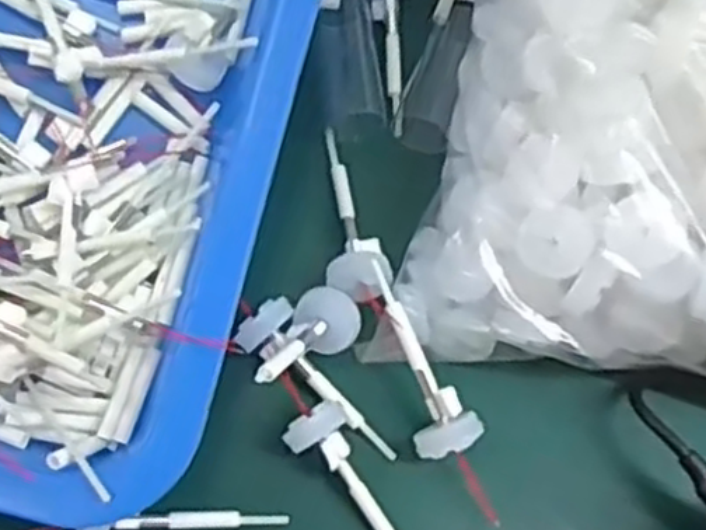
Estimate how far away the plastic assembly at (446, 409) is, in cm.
29.8
